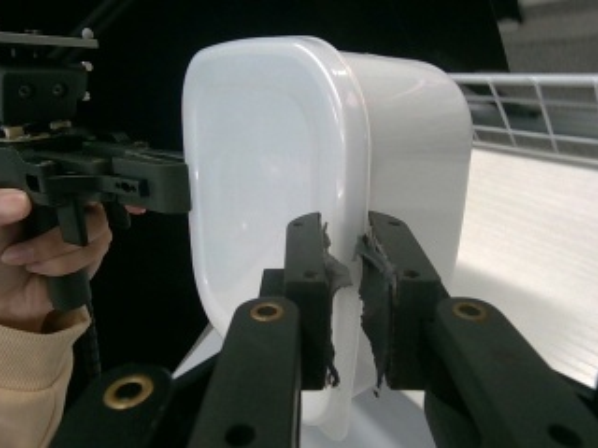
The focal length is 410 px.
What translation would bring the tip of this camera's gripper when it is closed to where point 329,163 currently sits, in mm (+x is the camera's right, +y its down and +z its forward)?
(-3, -25, 1)

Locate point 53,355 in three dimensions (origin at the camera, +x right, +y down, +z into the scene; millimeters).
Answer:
(-182, 98, 303)

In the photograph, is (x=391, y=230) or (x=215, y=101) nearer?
(x=391, y=230)

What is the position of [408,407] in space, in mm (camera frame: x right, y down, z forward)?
(105, 177, 386)

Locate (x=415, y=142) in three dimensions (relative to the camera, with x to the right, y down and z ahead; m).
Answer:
(0.045, -0.031, 0.155)

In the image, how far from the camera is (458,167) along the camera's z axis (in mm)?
175

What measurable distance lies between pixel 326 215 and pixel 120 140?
0.202 m

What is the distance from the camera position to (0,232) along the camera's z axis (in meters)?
0.235

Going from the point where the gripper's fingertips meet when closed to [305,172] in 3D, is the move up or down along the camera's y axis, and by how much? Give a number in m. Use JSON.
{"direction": "up", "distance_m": 0.026}

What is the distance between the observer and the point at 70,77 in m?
0.242

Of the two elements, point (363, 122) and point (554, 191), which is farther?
point (554, 191)

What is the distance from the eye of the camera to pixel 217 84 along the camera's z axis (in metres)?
0.178

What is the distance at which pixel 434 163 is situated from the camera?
166 mm

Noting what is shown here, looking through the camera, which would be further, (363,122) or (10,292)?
(10,292)

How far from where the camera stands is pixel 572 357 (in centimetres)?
31.9

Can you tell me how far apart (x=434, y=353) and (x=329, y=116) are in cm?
6.6

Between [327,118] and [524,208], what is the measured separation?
15.56 inches

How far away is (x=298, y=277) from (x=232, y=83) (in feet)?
0.387

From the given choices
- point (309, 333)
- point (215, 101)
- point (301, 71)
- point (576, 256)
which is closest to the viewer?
point (309, 333)

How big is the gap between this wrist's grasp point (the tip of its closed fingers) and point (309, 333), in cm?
3.8

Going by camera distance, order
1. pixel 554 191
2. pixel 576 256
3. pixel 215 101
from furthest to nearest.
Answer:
pixel 554 191 > pixel 576 256 > pixel 215 101

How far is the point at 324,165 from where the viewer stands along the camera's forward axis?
4.62 inches

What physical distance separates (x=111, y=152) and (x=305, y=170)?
0.142m

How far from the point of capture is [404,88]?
0.493 feet

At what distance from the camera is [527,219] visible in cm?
41.9

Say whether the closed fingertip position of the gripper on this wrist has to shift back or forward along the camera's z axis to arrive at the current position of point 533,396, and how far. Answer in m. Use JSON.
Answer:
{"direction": "back", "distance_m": 0.062}

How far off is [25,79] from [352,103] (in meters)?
0.196
